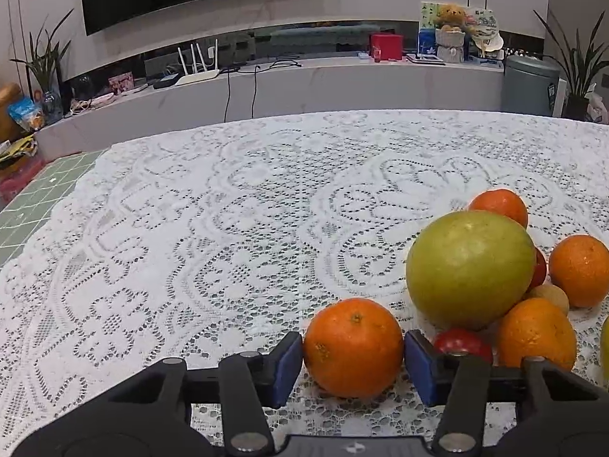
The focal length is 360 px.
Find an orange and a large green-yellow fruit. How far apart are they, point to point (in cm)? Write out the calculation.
Orange: pixel (353, 339), depth ≈ 14.6 cm
Large green-yellow fruit: pixel (470, 266), depth ≈ 15.9 cm
Offset in the image plane ≈ 6.2 cm
Depth offset = 15.9 − 14.6 = 1.3 cm
Total distance = √(offset in the image plane² + depth offset²) = √(6.2² + 1.3²) = 6.3 cm
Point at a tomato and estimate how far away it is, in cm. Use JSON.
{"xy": [456, 341], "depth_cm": 15.7}
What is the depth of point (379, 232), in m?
0.265
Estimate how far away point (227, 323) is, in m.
0.198
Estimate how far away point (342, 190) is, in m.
0.314
